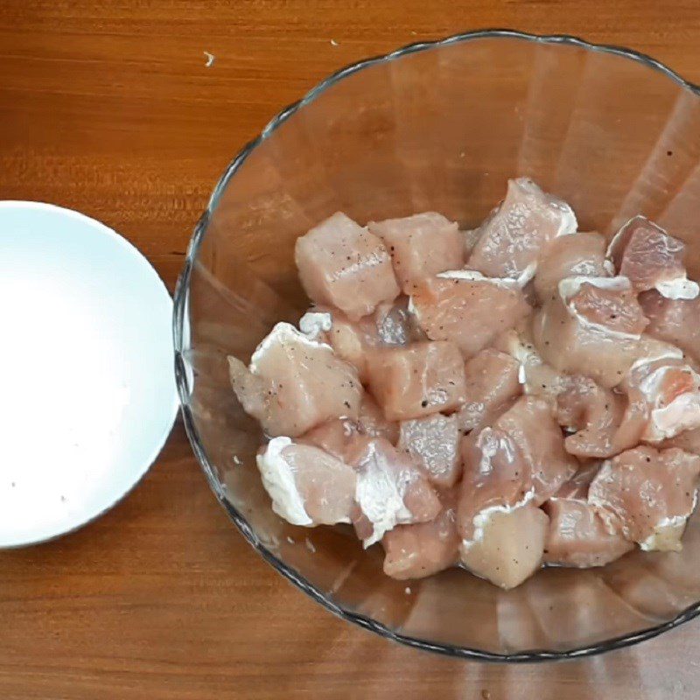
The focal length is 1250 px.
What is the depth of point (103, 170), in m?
0.47
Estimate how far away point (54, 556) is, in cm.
44.0
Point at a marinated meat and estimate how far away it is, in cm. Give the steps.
Location: (295, 384)
Edges: (230, 372), (361, 395)
Apparent size = sqrt((361 - 230)**2 + (395 - 372)**2) = 133 px
Physical size ~ 4.3 cm
Depth = focal length * physical size / apparent size = 1250 * 4.3 / 133 = 40.4 cm
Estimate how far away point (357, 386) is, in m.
0.41
